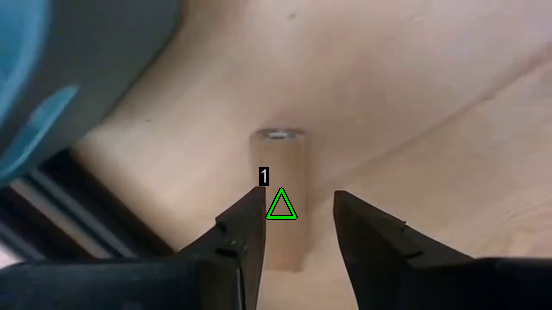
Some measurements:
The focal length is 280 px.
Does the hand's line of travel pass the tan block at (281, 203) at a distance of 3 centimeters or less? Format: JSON {"answer": true}
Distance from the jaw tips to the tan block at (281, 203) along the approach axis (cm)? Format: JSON {"answer_cm": 2.4}
